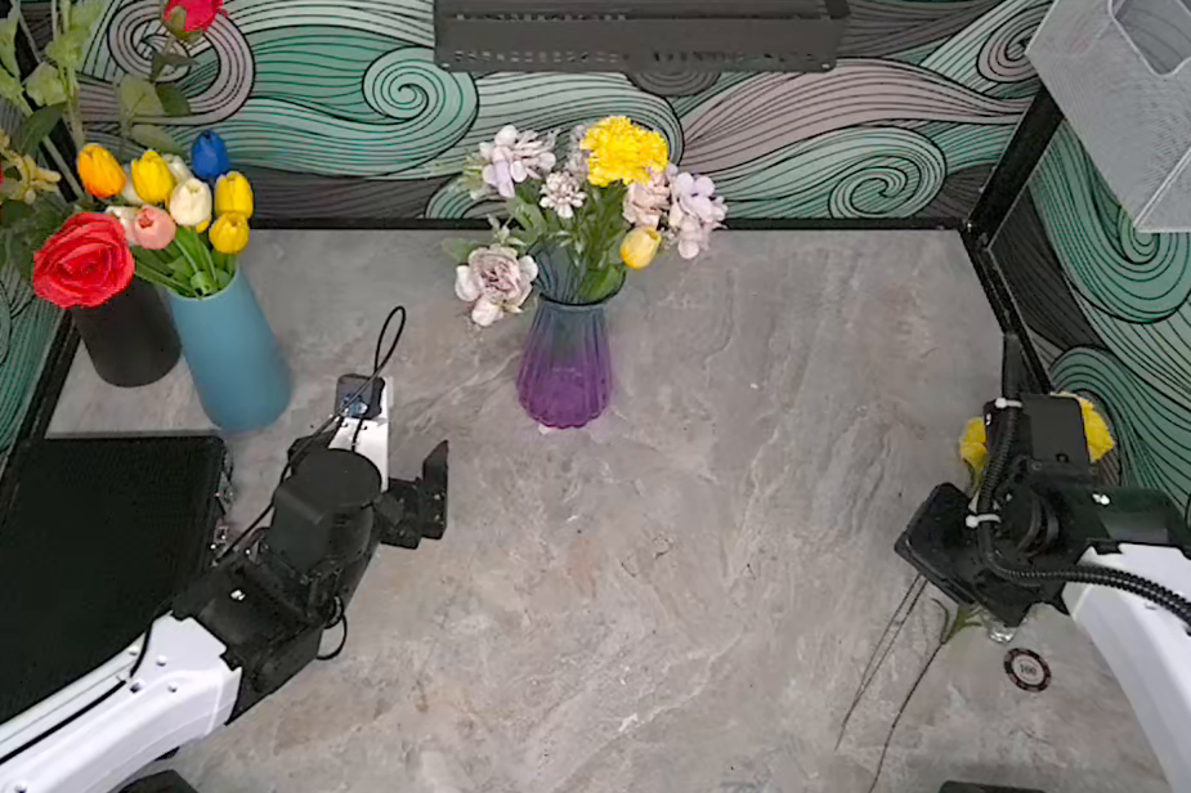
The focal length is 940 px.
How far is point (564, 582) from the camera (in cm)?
92.2
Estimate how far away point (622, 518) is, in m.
0.97
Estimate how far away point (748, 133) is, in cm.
118.1
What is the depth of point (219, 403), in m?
1.02
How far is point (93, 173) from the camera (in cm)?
77.2
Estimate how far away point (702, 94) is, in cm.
114.1
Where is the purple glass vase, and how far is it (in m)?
(562, 388), 0.991 m
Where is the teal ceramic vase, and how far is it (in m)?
(238, 362), 0.951 m
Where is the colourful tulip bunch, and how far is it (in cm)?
(186, 216), 77.2 cm
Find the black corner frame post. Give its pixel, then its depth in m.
(1003, 186), 1.214 m
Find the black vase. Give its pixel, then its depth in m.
(142, 341), 1.044 m
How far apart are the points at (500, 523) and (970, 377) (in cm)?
57.6
